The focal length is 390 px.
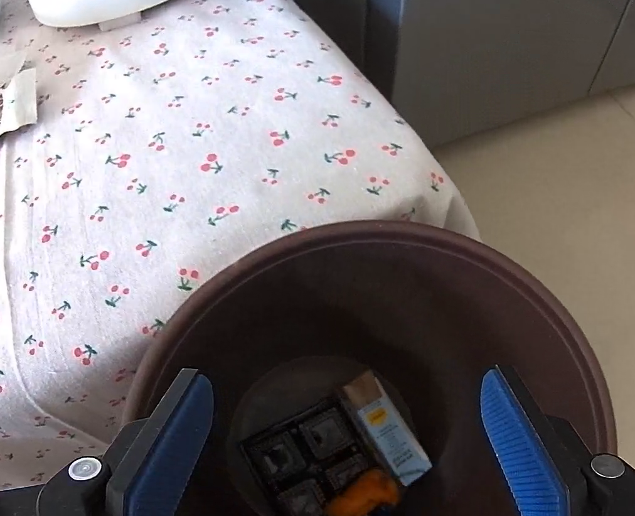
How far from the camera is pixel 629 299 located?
0.537m

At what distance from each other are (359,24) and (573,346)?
421 millimetres

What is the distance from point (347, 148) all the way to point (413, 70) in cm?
25.7

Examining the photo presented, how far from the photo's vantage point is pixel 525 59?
0.520 meters

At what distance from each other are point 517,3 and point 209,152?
40.3 centimetres

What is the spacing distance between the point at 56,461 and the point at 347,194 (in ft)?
0.870

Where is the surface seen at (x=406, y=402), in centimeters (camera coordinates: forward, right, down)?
(47.0, 9.4, 15.6)

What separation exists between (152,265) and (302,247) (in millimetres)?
80

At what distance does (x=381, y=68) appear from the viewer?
48.1cm

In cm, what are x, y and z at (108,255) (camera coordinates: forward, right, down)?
(23.5, -11.6, -0.1)

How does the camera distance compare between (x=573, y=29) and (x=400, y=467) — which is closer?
(x=400, y=467)

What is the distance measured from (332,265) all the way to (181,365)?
9.3 centimetres

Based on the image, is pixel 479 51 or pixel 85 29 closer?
pixel 85 29

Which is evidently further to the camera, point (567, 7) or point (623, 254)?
point (623, 254)

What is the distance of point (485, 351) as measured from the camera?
0.282 meters

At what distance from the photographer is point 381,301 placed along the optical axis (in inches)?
11.19

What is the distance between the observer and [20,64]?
329 millimetres

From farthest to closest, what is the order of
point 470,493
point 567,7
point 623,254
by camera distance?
point 623,254, point 567,7, point 470,493

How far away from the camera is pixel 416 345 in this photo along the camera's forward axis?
340mm

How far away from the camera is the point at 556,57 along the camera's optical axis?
542 millimetres

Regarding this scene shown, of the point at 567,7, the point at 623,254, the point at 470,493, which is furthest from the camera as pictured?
the point at 623,254

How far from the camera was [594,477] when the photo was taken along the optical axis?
0.214 ft

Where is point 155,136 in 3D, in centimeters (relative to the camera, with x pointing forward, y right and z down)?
(28.2, -10.7, -7.9)
